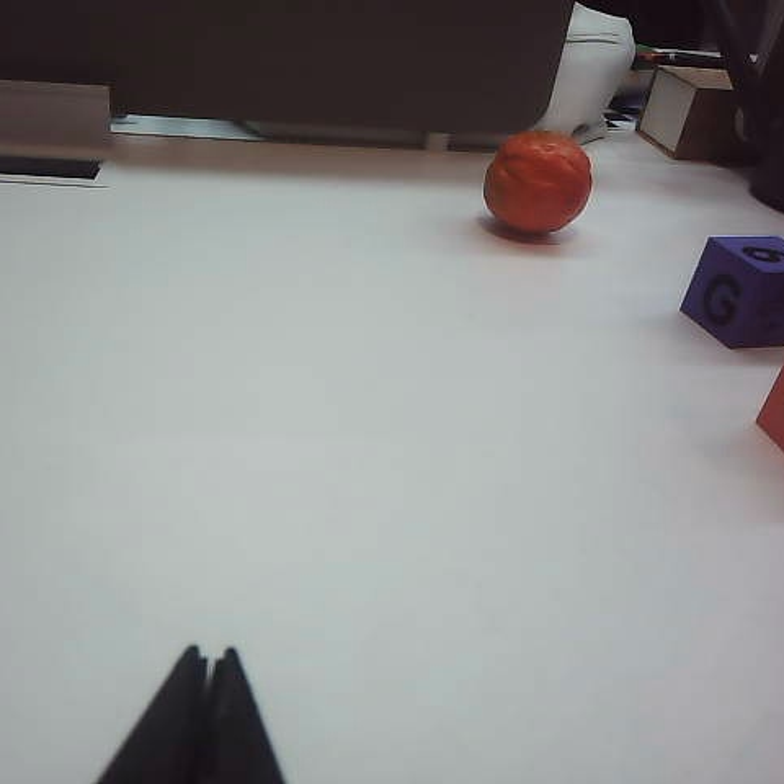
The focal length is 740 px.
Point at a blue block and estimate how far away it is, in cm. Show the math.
Position in the image: (739, 298)
Edges: (738, 237), (738, 347)
Size in pixels = 347 − 237 = 110 px
Real size ≈ 6.8 cm
Distance = focal length × real size ÷ size in pixels = 740 × 6.8 ÷ 110 = 45.7 cm
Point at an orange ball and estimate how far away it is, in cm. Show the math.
Position in the image: (539, 172)
Edges: (493, 158), (584, 203)
Size in pixels = √((584 − 493)² + (203 − 158)²) = 102 px
Real size ≈ 7.4 cm
Distance = focal length × real size ÷ size in pixels = 740 × 7.4 ÷ 102 = 53.7 cm
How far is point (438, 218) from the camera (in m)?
0.605
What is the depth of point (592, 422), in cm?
37.9
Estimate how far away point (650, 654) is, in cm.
26.4
